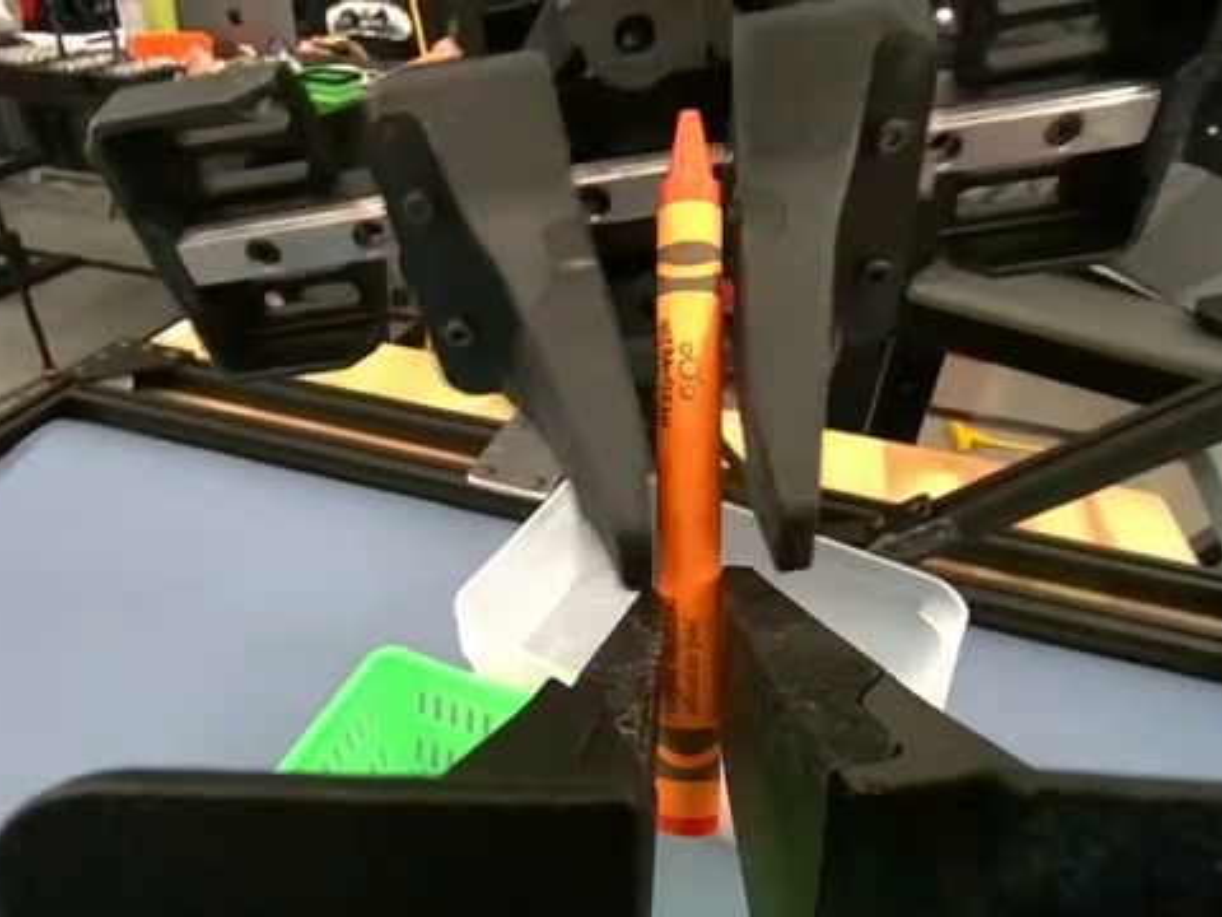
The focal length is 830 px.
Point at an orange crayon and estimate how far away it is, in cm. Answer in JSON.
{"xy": [686, 434], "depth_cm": 10.1}
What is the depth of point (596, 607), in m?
0.413
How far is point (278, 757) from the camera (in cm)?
33.9
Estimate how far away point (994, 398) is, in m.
2.061
